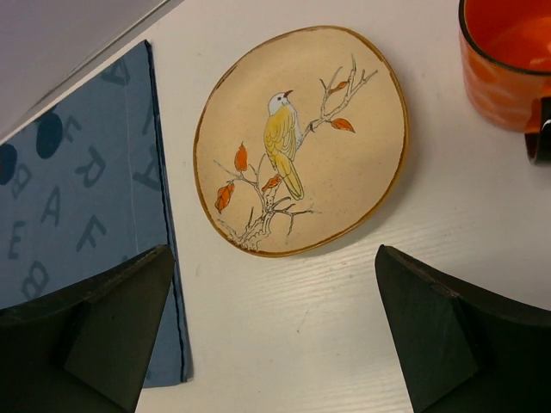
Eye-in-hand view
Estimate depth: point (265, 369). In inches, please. It's 11.2 inches away.
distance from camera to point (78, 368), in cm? 8.0 centimetres or so.
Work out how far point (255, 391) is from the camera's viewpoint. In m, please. I'd estimate 0.285 metres.
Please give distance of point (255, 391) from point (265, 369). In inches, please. approx 0.8 inches
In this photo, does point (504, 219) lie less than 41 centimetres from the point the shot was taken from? Yes
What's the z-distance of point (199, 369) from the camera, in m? Roughly 0.315 metres.
